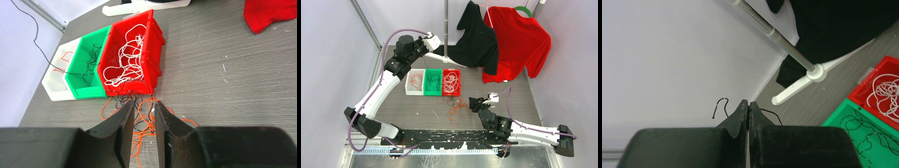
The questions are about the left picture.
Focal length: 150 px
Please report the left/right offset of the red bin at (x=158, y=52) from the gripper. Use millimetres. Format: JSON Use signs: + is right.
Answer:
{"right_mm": 31}
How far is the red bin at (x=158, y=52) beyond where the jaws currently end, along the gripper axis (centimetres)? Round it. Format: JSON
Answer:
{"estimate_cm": 20}
